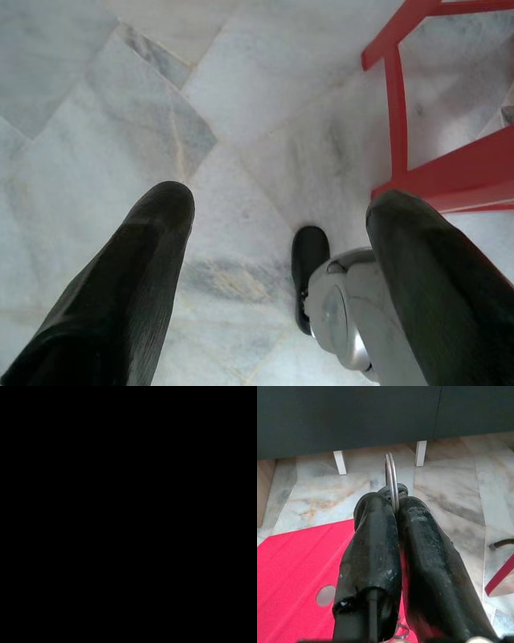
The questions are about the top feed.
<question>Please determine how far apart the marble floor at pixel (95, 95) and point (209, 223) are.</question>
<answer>Approximately 36.2 centimetres.</answer>
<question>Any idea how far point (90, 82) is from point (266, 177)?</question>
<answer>Approximately 42.1 centimetres.</answer>
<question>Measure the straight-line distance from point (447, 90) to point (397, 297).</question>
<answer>Approximately 66.6 centimetres.</answer>
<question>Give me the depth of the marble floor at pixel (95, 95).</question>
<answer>Approximately 67.2 centimetres.</answer>
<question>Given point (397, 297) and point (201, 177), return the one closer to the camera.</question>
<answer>Point (397, 297).</answer>
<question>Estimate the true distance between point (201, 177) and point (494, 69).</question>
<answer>Approximately 60.2 centimetres.</answer>
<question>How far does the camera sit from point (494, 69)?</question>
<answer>Approximately 61.3 centimetres.</answer>
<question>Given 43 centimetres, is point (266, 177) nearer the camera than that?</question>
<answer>No.</answer>
